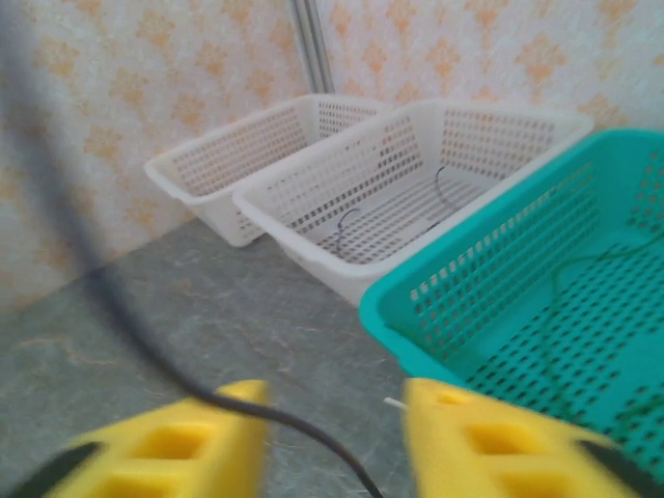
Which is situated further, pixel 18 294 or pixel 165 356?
pixel 18 294

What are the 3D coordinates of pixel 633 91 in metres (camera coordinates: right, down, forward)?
(0.301, -0.156, 0.407)

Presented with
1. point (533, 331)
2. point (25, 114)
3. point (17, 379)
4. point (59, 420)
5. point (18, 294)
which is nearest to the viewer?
point (533, 331)

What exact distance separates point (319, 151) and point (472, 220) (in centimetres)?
26.3

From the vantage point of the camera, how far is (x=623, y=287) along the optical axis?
0.36 m

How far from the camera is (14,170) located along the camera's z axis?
562 millimetres

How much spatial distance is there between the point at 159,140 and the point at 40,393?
1.341 ft

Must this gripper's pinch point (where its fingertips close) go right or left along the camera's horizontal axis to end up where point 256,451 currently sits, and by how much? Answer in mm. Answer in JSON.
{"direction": "left", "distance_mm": 17}

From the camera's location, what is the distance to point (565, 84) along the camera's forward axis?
45.4 cm

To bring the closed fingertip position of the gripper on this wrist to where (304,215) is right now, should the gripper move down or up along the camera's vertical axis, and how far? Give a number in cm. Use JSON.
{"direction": "up", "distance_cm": 7.5}

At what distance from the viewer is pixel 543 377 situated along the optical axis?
0.31 meters

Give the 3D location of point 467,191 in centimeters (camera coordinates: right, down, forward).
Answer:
(17.9, -7.4, 55.4)

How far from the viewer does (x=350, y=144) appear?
1.810ft

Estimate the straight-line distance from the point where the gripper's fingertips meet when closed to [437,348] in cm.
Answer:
24.7

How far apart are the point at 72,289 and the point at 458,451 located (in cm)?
66.5

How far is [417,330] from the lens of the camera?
1.006ft

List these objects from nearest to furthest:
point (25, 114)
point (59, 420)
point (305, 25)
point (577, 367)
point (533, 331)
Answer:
point (577, 367)
point (533, 331)
point (59, 420)
point (25, 114)
point (305, 25)

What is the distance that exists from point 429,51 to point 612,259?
0.37 meters

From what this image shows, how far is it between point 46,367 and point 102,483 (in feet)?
1.68

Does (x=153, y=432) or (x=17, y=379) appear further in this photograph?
(x=17, y=379)

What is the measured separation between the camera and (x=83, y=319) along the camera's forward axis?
1.704 ft

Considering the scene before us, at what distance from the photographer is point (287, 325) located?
0.43 metres

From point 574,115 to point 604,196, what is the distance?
10.4cm

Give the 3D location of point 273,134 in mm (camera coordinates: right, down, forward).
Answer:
(-119, -210, 765)

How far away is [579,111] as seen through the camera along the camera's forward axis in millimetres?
457

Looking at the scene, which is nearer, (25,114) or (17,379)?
(17,379)

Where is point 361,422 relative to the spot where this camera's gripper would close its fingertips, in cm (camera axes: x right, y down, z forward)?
(2.0, 10.5, 22.7)
